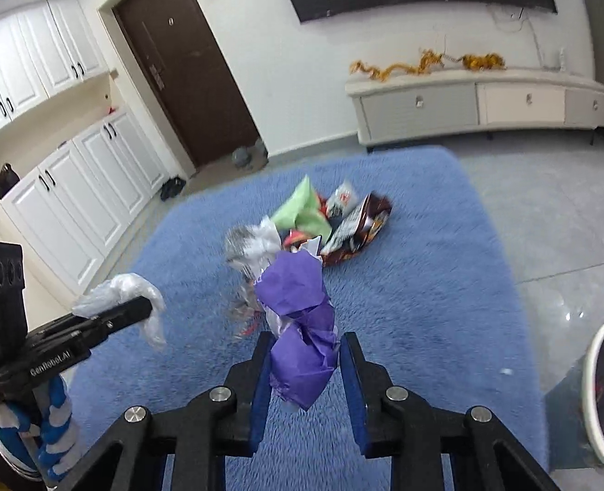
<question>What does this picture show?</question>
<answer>Robot grippers are picking up crumpled wrappers and plastic from a blue rug in a room with white cabinets and a low TV stand.</answer>
<question>I need to know if the rug near (427,293) is closer than 10 cm to the camera. Return a boolean.</question>
<answer>False</answer>
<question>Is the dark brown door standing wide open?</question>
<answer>No, the dark brown door is closed.</answer>
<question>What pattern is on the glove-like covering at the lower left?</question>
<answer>Blue and white stripes</answer>
<question>Report the depth value at the purple crumpled wrapper near (298,316). A rough figure will do.</question>
<answer>Around 11 cm.</answer>
